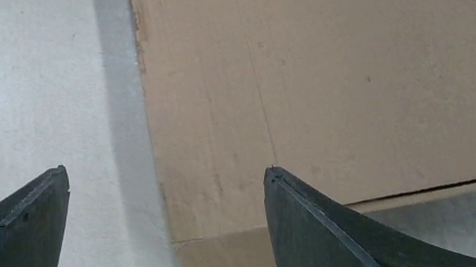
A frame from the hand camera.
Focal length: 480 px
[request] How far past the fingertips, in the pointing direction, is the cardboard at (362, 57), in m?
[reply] 0.102 m
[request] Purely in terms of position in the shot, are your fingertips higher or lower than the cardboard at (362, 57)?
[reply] lower
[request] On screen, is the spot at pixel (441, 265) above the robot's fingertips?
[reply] no
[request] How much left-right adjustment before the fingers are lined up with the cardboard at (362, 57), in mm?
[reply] right: 103 mm
